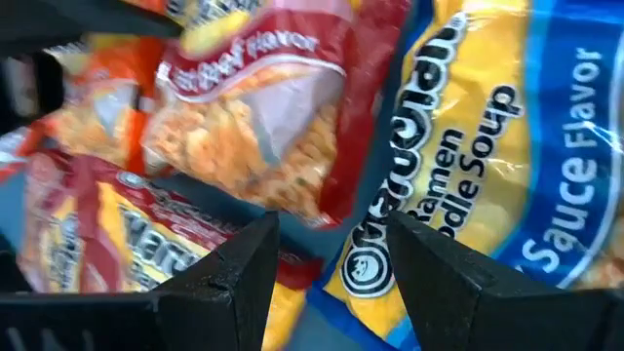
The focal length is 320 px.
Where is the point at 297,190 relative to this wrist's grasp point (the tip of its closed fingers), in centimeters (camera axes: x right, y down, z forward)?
(-1.5, -1.2, 0.9)

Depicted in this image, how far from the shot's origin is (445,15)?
95 millimetres

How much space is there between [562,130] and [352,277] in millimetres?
78

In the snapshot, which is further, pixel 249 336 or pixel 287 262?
pixel 287 262

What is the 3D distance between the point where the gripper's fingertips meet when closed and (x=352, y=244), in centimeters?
1.0

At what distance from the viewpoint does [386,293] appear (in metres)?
0.111

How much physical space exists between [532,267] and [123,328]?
9.8 centimetres

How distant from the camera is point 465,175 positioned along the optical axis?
0.094 m

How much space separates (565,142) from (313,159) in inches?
2.88

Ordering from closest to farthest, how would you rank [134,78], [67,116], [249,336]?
[249,336] → [134,78] → [67,116]

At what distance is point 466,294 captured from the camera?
0.063 meters

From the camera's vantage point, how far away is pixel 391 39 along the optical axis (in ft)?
0.363

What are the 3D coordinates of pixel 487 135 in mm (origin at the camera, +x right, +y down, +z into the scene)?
(50, -11, 89)

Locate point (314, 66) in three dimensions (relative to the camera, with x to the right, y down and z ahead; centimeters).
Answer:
(0.1, -3.7, 11.0)

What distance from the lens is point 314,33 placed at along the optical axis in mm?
110

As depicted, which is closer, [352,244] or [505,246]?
[505,246]

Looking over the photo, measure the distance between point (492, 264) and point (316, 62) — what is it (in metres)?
0.080

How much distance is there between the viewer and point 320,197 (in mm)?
117

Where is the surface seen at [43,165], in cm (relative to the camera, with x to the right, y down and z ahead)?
(-19.9, -0.6, 23.5)

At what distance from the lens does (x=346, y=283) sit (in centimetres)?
11.8

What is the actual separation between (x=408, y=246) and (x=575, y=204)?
0.044 meters

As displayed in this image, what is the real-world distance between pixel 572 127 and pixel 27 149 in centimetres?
37.6

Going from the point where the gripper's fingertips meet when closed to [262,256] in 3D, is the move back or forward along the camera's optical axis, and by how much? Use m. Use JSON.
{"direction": "back", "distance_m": 0.027}

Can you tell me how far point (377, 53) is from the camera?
0.363 feet

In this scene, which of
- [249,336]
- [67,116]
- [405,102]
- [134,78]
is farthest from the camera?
[67,116]

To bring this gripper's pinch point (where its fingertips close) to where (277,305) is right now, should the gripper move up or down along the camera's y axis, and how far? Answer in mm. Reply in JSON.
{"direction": "down", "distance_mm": 38}

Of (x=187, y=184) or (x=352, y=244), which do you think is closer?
(x=352, y=244)
